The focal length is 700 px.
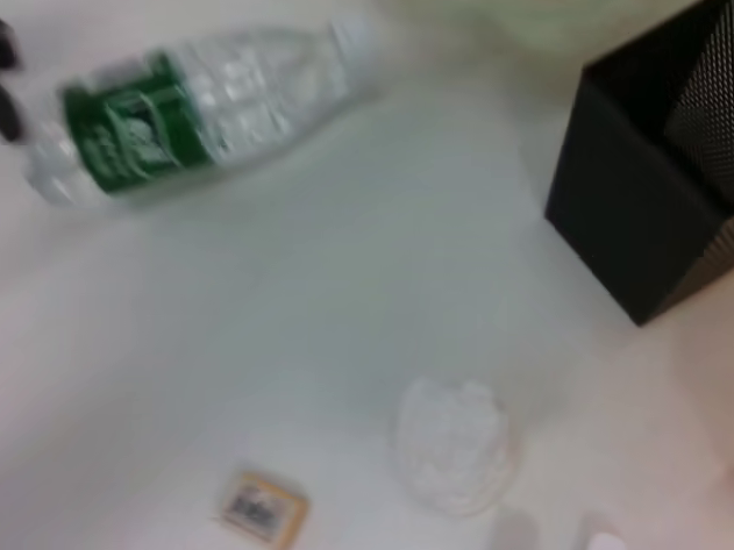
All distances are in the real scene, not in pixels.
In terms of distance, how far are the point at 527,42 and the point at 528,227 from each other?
110mm

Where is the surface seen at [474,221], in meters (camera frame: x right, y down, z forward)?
(0.053, -0.026, 0.345)

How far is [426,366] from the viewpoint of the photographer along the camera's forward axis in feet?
1.049

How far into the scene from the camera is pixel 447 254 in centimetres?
34.0

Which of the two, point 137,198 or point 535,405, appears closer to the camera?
point 535,405

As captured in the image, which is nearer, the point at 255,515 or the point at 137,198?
the point at 255,515

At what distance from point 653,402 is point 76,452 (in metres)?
0.256

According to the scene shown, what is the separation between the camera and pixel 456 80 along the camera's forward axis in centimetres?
37.8

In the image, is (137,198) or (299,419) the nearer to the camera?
(299,419)

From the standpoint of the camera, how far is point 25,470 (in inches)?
12.71

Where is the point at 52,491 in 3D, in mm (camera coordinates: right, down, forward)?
(-139, 96, 318)

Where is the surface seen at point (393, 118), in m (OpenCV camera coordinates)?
(0.014, -0.083, 0.374)

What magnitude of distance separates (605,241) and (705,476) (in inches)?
4.10

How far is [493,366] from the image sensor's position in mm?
316

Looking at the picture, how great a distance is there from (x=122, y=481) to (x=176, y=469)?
0.079 feet

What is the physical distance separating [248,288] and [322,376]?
0.059 m

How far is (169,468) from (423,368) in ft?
0.399

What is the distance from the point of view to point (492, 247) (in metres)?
0.338

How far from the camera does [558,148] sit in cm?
35.5

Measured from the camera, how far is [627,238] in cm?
27.6

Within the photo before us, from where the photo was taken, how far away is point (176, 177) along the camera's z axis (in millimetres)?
374
